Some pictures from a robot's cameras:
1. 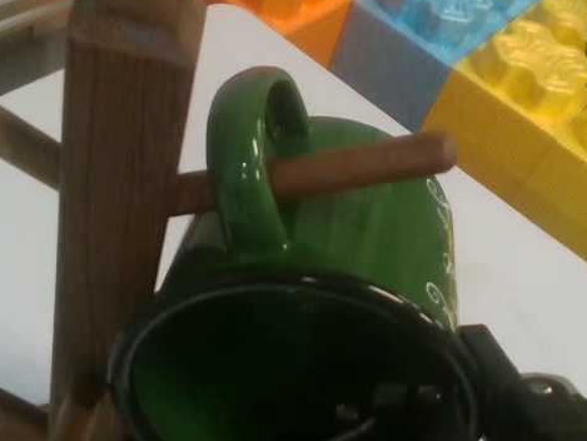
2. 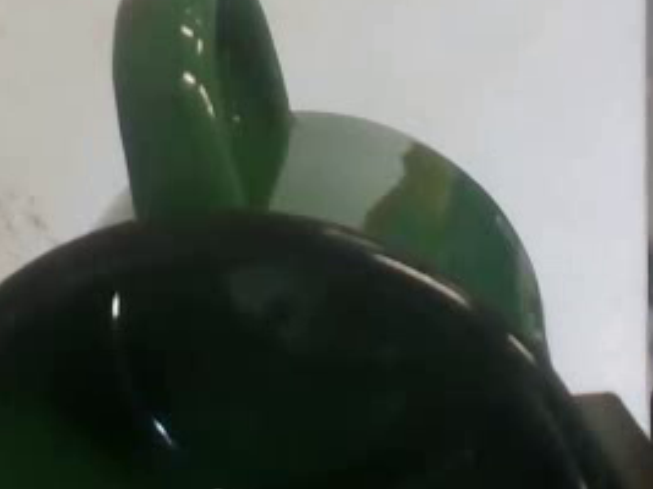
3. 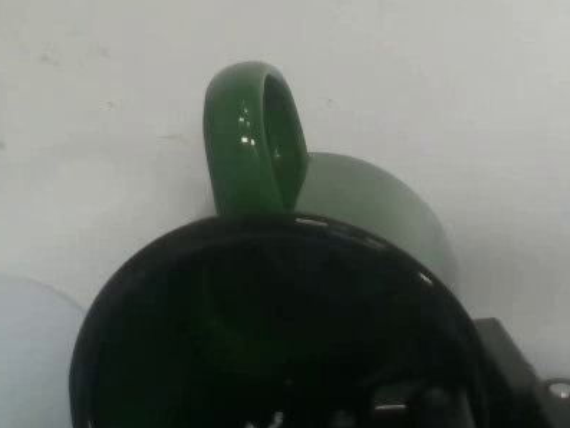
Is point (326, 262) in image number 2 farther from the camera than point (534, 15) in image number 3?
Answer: No.
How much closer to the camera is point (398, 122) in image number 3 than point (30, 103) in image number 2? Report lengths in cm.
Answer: 24.2
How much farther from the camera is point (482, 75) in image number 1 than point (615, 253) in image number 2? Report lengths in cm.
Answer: 45.2
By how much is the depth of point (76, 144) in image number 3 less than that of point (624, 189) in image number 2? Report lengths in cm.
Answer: 21.7
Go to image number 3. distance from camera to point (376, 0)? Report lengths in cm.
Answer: 26.8
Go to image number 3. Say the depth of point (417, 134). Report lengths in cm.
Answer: 26.8
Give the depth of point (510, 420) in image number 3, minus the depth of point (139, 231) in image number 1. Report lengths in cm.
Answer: -2.5
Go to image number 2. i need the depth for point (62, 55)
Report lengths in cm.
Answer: 51.5
